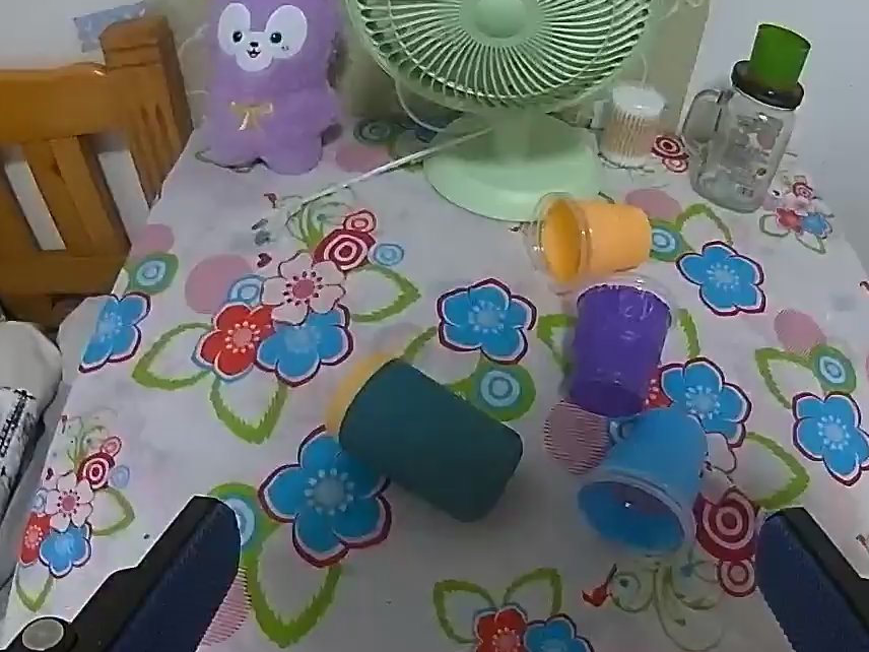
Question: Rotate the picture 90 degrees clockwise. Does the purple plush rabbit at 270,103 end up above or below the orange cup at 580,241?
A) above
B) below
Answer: A

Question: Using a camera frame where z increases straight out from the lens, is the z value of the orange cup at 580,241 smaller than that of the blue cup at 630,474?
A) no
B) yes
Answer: A

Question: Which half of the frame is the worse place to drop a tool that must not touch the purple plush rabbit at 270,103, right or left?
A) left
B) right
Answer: A

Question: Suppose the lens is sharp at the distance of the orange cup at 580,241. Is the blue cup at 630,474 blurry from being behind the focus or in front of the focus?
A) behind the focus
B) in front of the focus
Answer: B

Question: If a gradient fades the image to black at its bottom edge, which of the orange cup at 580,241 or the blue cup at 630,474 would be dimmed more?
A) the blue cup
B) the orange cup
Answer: A

